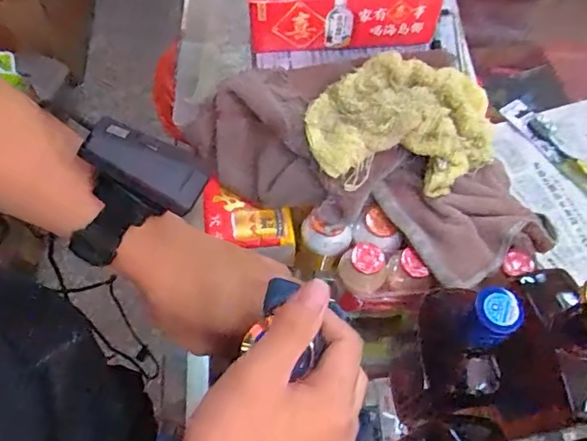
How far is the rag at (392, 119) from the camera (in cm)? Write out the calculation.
Endpoints: (304, 123), (491, 125)
True size ≈ 17.3 cm
Apparent size = √((491 − 304)² + (125 − 123)²) = 187 px
Focal length ≈ 510 px
Distance = focal length × true size ÷ apparent size = 510 × 17.3 ÷ 187 = 47.2 cm
